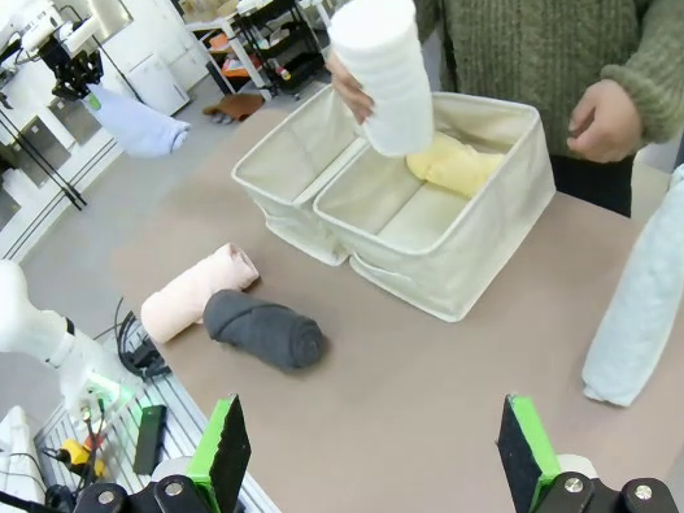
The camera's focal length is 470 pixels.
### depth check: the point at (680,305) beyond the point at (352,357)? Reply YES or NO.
NO

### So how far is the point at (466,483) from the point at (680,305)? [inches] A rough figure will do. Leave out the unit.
13

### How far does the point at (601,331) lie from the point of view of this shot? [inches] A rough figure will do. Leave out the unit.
18

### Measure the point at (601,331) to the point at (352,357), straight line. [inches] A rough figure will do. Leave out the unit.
13

